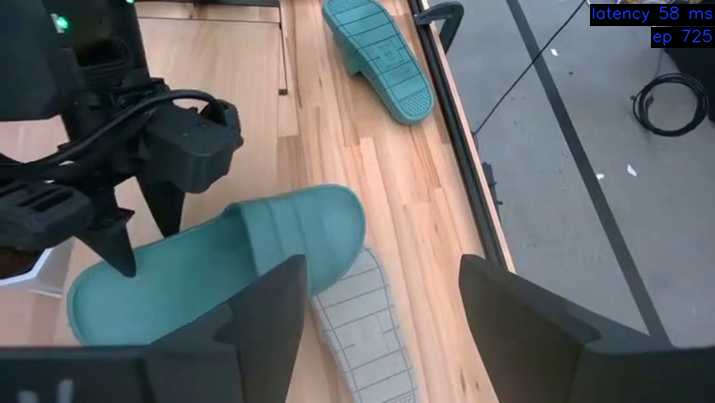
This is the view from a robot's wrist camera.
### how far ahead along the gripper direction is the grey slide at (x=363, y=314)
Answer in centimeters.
27.1

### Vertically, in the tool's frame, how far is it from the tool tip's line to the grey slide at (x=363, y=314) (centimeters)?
down 22.5

